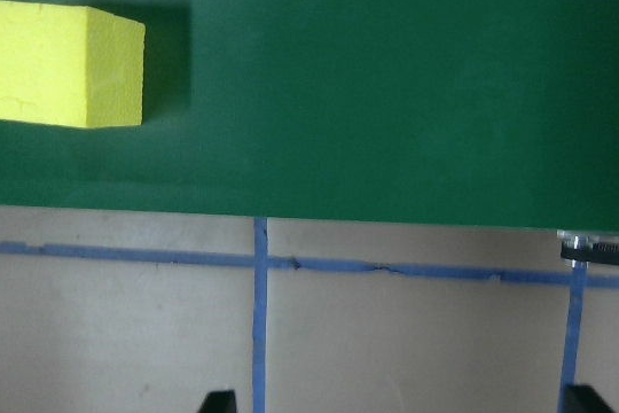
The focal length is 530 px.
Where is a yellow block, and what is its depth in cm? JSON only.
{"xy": [61, 63], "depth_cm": 27.3}
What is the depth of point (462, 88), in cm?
31.3
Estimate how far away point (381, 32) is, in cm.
31.1
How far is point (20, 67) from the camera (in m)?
0.274
